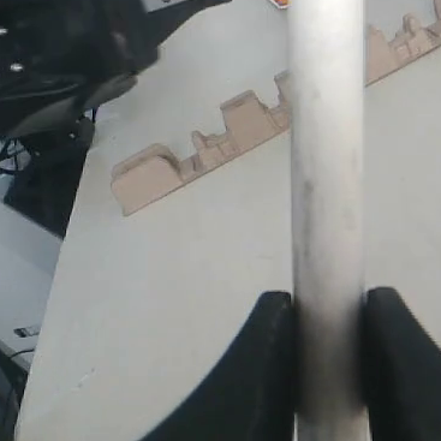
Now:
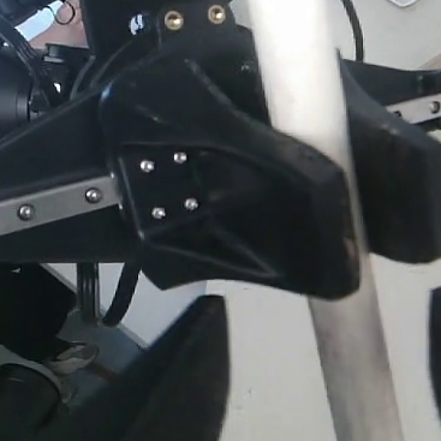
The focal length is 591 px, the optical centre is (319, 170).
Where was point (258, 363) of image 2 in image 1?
[101, 344]
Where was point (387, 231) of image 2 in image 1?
moved
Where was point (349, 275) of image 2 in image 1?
moved
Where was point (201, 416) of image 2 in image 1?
on the gripper
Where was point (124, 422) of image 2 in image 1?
on the gripper
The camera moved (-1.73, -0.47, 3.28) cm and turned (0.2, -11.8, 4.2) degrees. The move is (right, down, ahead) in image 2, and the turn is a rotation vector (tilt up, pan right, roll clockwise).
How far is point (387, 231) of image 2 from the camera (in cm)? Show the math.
In image 1: it moved, so can't triangulate
Estimated depth ≈ 11.2 cm
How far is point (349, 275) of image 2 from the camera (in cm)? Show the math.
In image 1: it moved, so can't triangulate
Estimated depth ≈ 10.2 cm
